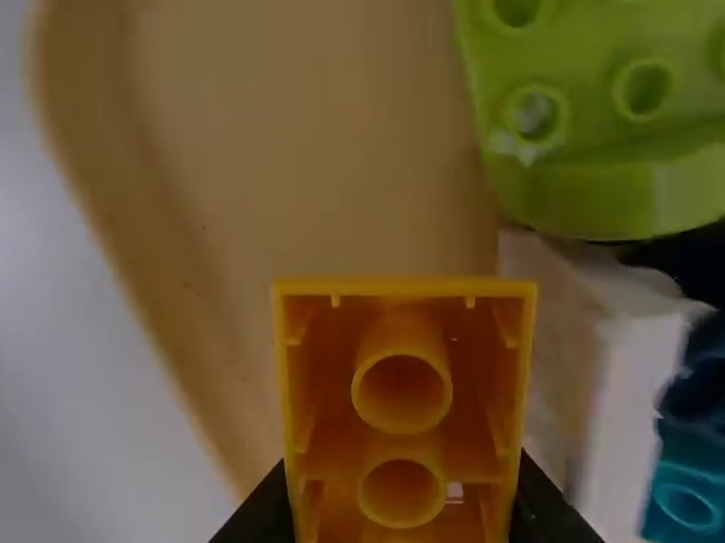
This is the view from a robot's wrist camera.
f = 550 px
Input: distance camera the blue block near x=713, y=507
Use m.
Output: 0.105
Input: What's the distance from my viewpoint to the white block near x=632, y=420, in m?
Output: 0.079
Input: Based on this photo, what's the distance between the white block near x=632, y=420 and the spot at pixel x=37, y=109, in m?
Output: 0.121
Input: How far is the orange-yellow block near x=405, y=448 from the blue block near x=713, y=507, in m?
Output: 0.075
